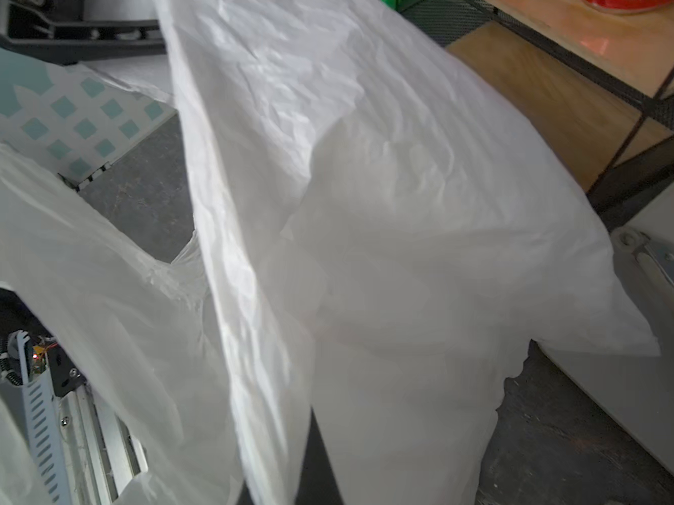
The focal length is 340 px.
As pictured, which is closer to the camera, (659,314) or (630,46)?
(630,46)

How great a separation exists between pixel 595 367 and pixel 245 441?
0.348 meters

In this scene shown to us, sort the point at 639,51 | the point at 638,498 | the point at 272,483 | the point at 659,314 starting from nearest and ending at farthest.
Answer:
the point at 272,483
the point at 639,51
the point at 638,498
the point at 659,314

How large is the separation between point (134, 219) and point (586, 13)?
22.33 inches

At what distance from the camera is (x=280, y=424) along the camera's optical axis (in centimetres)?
6.9

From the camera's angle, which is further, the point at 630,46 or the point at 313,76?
the point at 630,46

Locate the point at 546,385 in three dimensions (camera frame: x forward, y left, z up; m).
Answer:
(0.326, -0.175, -0.105)

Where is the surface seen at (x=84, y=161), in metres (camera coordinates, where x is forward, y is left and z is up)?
(0.597, 0.500, 0.169)

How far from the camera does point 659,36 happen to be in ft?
0.816

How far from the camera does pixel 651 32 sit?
251 mm

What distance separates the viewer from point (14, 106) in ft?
1.561

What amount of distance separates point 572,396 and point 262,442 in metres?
0.336

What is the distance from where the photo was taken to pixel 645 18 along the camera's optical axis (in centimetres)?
25.6

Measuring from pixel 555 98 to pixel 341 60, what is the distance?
444 millimetres

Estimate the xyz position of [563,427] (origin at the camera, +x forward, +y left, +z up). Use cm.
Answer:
(31.3, -18.0, -13.1)

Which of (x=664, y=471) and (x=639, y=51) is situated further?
(x=664, y=471)

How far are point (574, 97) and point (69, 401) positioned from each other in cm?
69.0

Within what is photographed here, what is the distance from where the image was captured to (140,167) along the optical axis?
21.48 inches

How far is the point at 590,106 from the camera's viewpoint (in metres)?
0.417

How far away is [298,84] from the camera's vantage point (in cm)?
8.1

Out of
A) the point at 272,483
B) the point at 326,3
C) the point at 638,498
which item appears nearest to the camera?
the point at 272,483

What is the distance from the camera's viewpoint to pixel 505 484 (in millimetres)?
303
